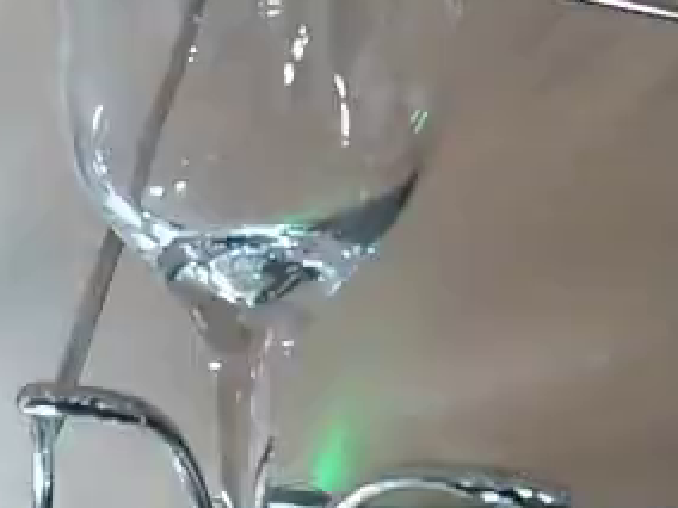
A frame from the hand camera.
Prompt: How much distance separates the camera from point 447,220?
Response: I'd say 53.4 centimeters.

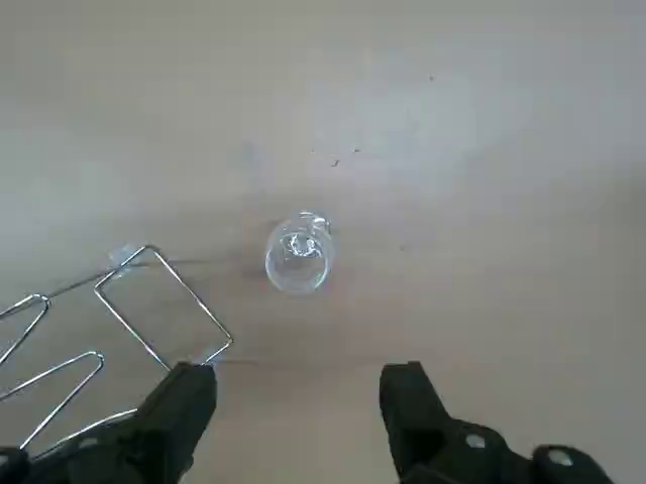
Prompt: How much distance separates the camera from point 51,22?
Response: I'd say 51.7 centimeters.

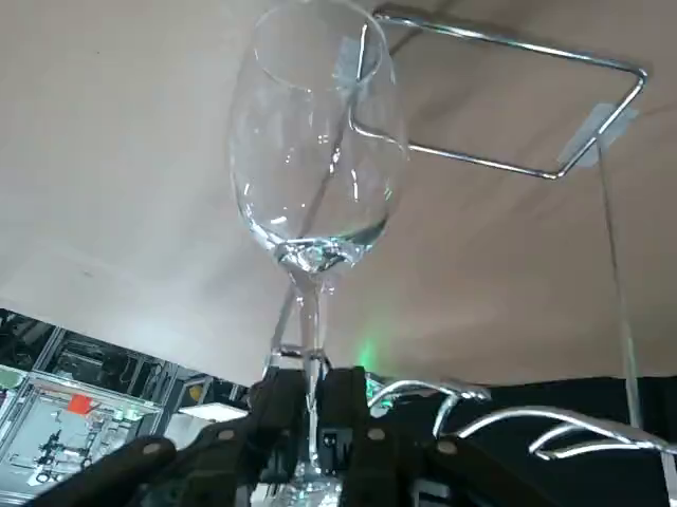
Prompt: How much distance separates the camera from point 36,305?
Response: I'd say 123.6 centimeters.

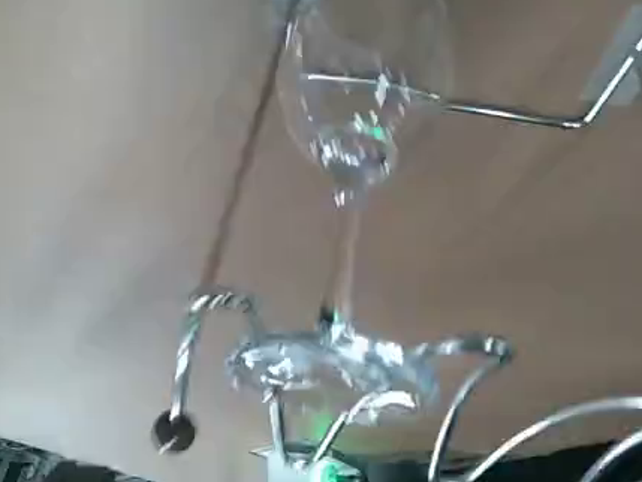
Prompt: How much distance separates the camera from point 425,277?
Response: I'd say 56.7 centimeters.

